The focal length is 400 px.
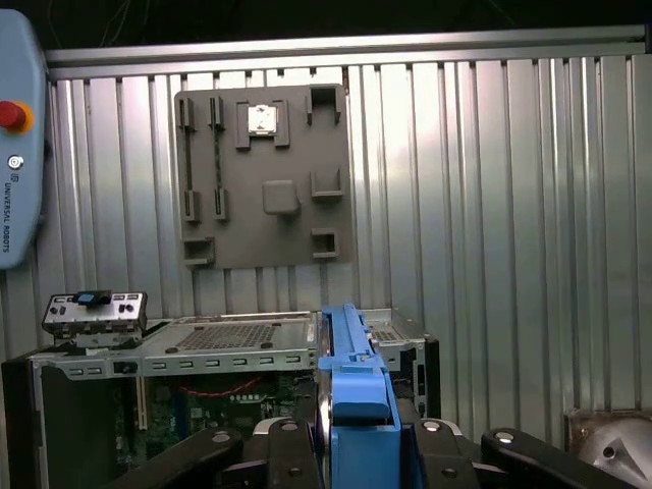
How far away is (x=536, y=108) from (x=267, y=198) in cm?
37.4

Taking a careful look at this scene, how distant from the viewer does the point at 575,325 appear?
0.511 metres

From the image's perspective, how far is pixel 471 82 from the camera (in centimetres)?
50.1

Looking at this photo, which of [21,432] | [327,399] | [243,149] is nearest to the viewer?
[327,399]

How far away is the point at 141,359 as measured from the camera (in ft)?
1.073

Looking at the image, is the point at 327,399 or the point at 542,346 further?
the point at 542,346

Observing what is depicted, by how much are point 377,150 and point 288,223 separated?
142mm

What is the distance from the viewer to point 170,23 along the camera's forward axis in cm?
129.2

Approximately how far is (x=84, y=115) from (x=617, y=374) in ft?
2.454

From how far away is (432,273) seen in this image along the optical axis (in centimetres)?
50.4

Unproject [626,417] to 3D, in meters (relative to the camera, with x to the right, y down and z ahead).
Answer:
(0.382, 0.214, 0.508)

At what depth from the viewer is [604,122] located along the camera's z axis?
0.506 meters

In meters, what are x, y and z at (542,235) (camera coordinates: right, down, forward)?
(0.274, -0.017, 0.507)

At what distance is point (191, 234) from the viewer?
481 mm

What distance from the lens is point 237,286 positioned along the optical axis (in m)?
0.497

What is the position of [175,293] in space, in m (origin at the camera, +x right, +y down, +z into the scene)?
(-0.186, 0.055, 0.498)

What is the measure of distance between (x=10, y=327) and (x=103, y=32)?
118.3cm

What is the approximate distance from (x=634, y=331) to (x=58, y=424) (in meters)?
0.658

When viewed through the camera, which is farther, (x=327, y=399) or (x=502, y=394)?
(x=502, y=394)

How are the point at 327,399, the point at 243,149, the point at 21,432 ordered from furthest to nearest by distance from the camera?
the point at 243,149 → the point at 21,432 → the point at 327,399

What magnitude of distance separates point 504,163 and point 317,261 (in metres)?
0.265

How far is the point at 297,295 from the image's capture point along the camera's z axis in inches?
19.65
